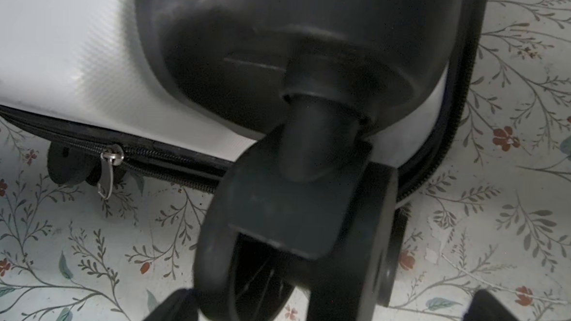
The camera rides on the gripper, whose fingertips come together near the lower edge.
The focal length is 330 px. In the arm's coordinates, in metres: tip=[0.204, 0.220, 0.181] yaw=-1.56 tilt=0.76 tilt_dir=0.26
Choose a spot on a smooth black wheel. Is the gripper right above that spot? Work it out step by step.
Smooth black wheel: pixel (337, 242)
Spot straight below the gripper: (328, 309)
Error right in the picture ≈ 0.009 m
Error up in the picture ≈ 0.019 m
Picture right, in the arm's axes = (cos(yaw), sin(yaw)) = (cos(-1.56), sin(-1.56)) = (0.011, -1.000)
Picture up, in the arm's axes = (-sin(yaw), cos(yaw)) = (1.000, 0.011)
Move = error right × picture right + error up × picture up = 0.009 × (0.011, -1.000) + 0.019 × (1.000, 0.011) = (0.019, -0.009) m
Target = tip + move = (0.204, 0.220) + (0.019, -0.009) = (0.223, 0.211) m
Distance to move = √(0.019² + (-0.009)²) = 0.021 m
Lined up (within 0.02 m)? 0.021 ≥ 0.02, so no
